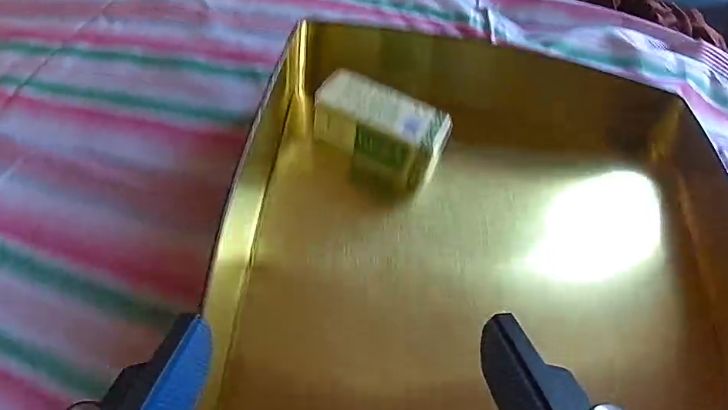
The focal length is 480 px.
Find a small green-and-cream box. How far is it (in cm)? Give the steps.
Location: (383, 137)
Edge pixels: (313, 104), (438, 162)
Size in the image = sqrt((438 - 313)**2 + (162 - 104)**2) = 138 px
Real size ~ 7.4 cm
Distance from the camera = focal length * real size / size in the image = 480 * 7.4 / 138 = 25.7 cm
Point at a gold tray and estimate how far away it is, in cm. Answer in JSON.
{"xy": [727, 196], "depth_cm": 21.9}
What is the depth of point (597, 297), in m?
0.227
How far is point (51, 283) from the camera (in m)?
0.210
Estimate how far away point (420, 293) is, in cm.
22.3
